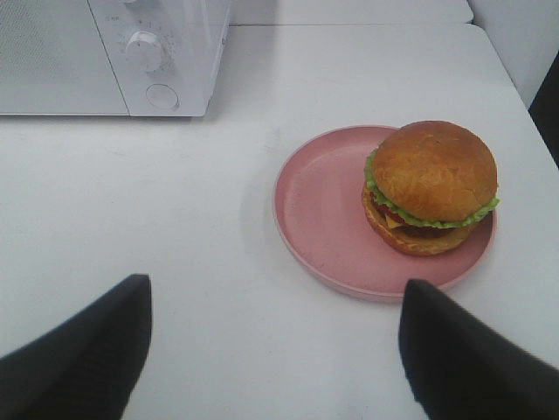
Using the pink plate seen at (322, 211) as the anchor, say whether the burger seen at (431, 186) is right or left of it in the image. right
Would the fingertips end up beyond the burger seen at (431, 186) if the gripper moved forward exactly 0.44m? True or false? true
